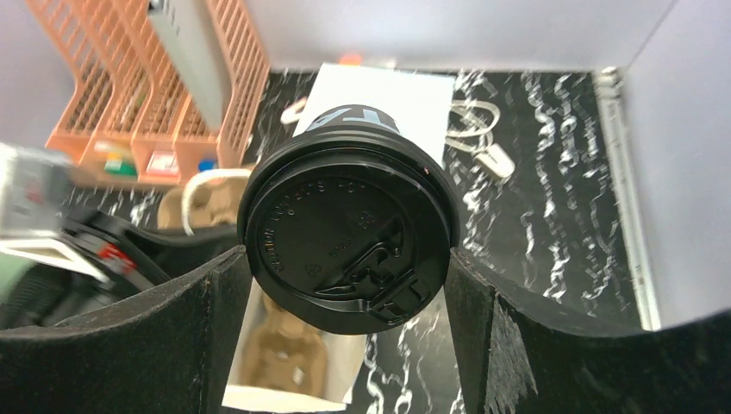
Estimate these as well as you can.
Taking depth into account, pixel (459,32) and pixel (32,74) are 86.9 cm apart.
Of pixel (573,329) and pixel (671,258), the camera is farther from pixel (671,258).
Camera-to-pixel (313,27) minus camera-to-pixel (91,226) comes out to 50.3 cm.
